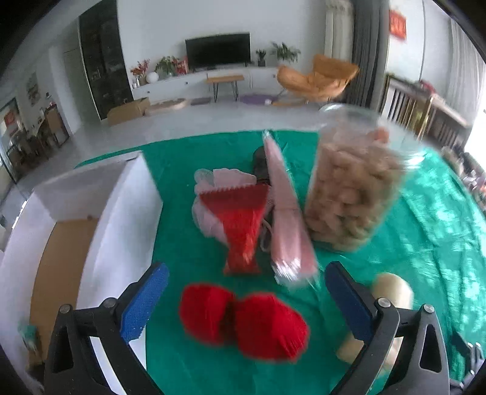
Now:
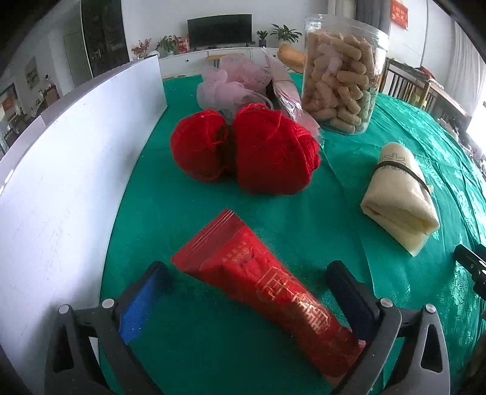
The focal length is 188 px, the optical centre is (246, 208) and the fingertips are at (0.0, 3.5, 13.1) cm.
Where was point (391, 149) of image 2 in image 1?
[384, 287]
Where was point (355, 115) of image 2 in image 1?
[359, 240]
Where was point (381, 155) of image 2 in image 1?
[375, 292]
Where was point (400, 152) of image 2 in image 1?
[392, 292]
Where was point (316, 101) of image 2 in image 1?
[321, 224]
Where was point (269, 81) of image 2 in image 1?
[270, 207]
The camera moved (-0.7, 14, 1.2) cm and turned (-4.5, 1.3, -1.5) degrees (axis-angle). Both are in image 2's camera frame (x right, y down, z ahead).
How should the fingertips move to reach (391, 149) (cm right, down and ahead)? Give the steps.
In image 1: (384, 287)
Lens distortion: too large to triangulate
Depth ≈ 14.6 cm
Right of the camera ≈ 15.3 cm
Down from the camera ≈ -6.2 cm
From the fingertips = (right, down, depth) − fingertips = (15.3, -6.2, 14.6) − (0.0, 3.5, 13.1) = (15.3, -9.7, 1.5) cm
Would closing now pinch that exact spot? no
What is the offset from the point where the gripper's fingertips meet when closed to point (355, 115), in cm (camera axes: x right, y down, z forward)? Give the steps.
In image 1: (359, 240)
Lens distortion: too large to triangulate
Depth ≈ 18.3 cm
Right of the camera ≈ 13.5 cm
Down from the camera ≈ -11.4 cm
From the fingertips = (right, down, depth) − fingertips = (13.5, -11.4, 18.3) − (0.0, 3.5, 13.1) = (13.5, -14.9, 5.2) cm
Would closing now pinch that exact spot? no
